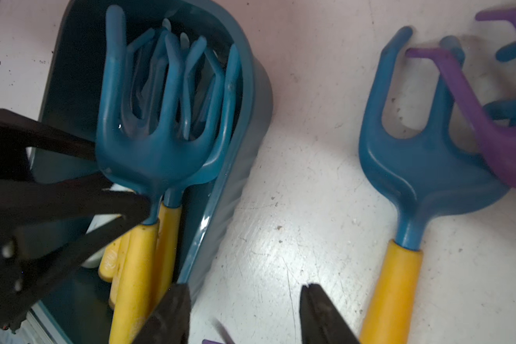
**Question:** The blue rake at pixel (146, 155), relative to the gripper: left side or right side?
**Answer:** left

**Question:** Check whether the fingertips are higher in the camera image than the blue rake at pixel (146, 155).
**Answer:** no

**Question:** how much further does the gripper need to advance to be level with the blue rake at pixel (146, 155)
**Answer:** 8.7 cm

